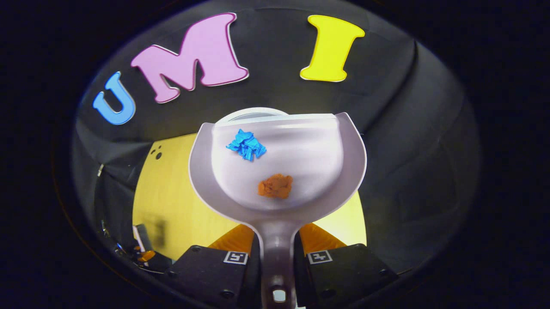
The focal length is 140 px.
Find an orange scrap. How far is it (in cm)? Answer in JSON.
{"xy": [276, 185], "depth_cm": 15.0}
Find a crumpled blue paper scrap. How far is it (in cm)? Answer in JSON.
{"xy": [247, 144], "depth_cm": 16.5}
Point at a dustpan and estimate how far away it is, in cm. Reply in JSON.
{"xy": [279, 159], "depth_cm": 16.3}
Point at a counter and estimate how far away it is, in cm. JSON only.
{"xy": [171, 197], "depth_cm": 44.4}
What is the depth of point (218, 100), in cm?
43.9
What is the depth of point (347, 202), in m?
0.399
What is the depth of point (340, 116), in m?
0.161
